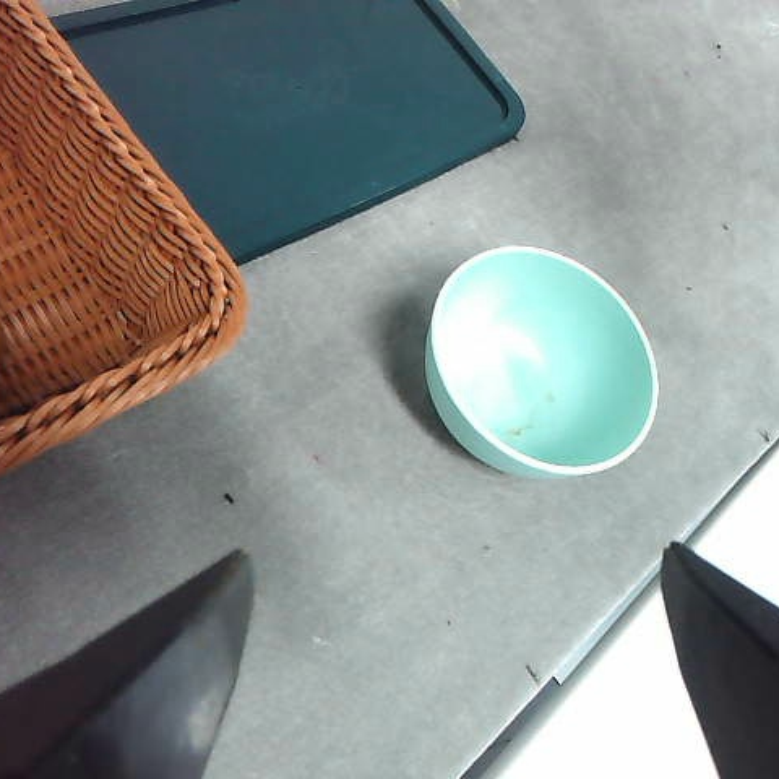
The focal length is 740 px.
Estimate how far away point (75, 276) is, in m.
0.33
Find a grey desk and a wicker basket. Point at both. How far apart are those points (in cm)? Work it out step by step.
Grey desk: pixel (336, 537), depth ≈ 33.2 cm
Wicker basket: pixel (77, 276), depth ≈ 32.8 cm
Offset across the image ≈ 16.3 cm
Depth offset = 33.2 − 32.8 = 0.4 cm
Straight-line distance = √(offset across the image² + depth offset²) = √(16.3² + 0.4²) = 16.3 cm
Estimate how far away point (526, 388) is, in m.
0.40
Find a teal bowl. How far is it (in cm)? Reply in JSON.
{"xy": [544, 362], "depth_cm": 41.1}
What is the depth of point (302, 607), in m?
0.31
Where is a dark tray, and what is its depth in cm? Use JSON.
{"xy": [288, 114], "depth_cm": 41.6}
